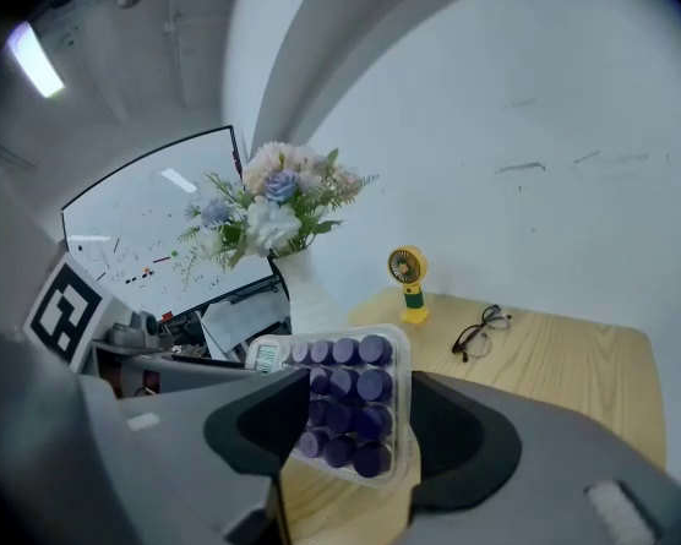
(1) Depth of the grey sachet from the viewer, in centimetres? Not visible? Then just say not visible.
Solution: not visible
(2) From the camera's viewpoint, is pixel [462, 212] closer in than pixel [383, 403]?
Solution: no
